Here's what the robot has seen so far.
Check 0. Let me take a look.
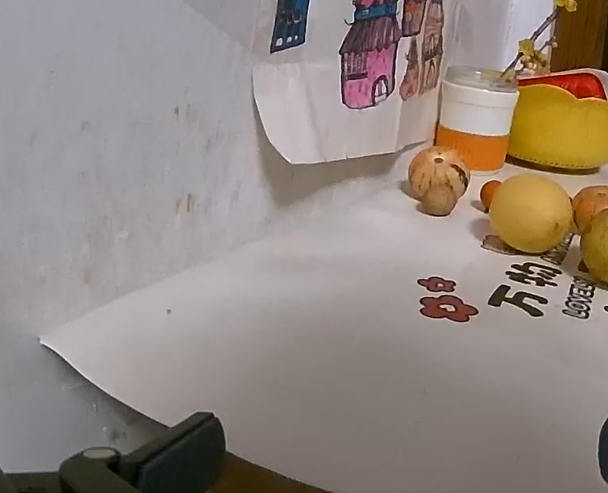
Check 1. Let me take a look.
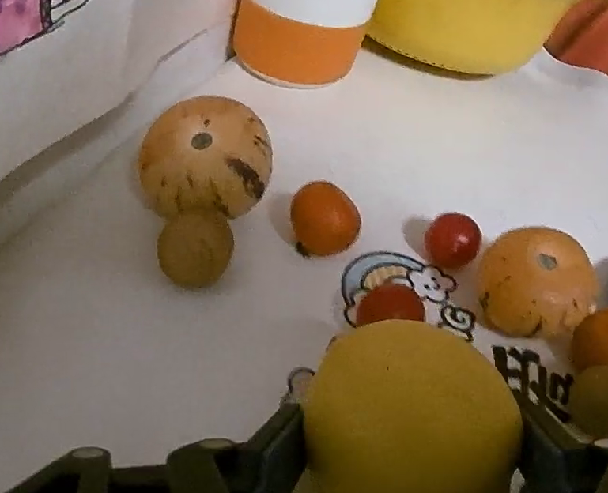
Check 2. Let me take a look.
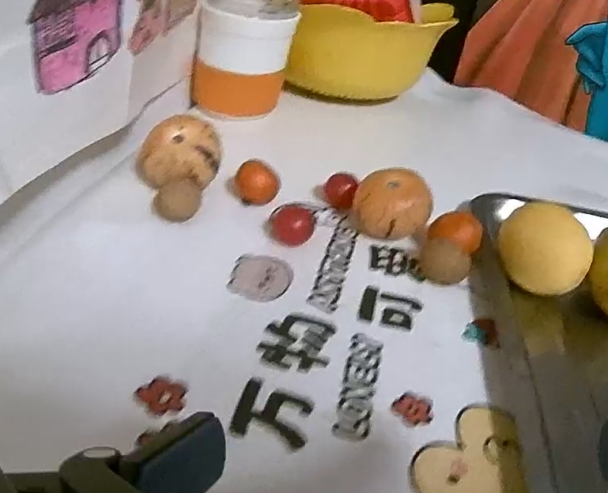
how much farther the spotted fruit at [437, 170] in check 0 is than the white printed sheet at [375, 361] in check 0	21.4 cm
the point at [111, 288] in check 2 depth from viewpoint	28.2 cm
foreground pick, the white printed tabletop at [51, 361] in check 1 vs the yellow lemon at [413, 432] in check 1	The yellow lemon
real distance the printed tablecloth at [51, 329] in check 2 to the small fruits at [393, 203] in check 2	20.1 cm
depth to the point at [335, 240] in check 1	22.4 cm
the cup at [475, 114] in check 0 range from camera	56.6 cm
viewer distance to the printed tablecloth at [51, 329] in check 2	25.0 cm
